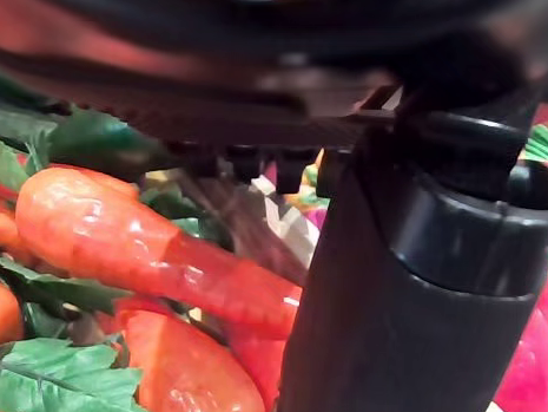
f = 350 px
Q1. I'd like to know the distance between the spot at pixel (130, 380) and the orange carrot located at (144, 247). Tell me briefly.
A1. Roughly 5.2cm.

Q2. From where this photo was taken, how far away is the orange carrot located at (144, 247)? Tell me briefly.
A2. I'd say 14.4cm.

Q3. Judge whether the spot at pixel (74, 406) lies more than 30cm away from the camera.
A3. Nope.

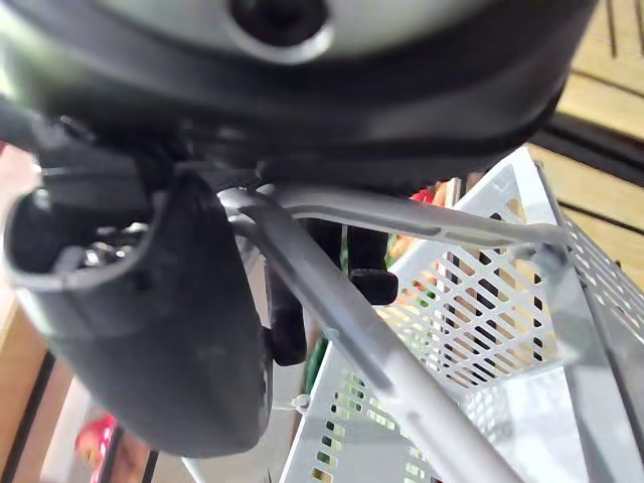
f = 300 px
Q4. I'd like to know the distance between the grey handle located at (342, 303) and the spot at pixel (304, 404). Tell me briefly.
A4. Roughly 26.0cm.

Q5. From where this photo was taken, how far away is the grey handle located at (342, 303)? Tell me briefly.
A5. I'd say 7.3cm.

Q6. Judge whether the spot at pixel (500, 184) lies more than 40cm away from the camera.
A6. Nope.

